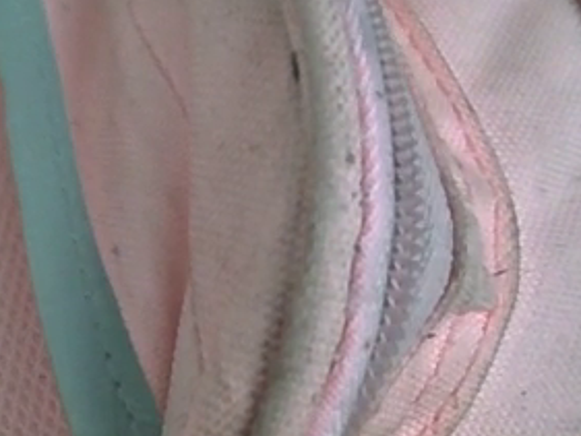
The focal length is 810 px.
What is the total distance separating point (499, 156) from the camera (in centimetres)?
10.8

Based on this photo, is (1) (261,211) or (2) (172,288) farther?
(2) (172,288)

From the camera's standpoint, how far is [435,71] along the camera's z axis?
109 millimetres

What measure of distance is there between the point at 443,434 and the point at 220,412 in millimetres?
38

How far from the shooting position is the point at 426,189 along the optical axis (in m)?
0.08

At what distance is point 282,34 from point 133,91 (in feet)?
0.12

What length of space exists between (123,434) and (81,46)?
57mm

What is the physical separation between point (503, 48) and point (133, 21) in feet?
0.16

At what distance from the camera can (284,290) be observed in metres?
0.07

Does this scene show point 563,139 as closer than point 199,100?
No

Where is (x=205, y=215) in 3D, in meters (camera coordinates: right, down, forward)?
(-0.008, 0.000, 0.078)

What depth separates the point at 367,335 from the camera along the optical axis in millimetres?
68

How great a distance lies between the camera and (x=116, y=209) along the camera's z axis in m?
0.10

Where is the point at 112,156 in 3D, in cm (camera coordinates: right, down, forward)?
(-2.3, -0.8, 10.5)

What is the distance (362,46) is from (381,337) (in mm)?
26

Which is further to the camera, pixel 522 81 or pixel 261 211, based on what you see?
pixel 522 81

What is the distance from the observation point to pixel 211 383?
68mm

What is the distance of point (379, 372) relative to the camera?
7.0cm

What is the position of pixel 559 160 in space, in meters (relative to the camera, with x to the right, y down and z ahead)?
(0.034, -0.007, 0.110)

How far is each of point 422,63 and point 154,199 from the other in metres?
0.04

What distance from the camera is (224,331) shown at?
7.0 centimetres
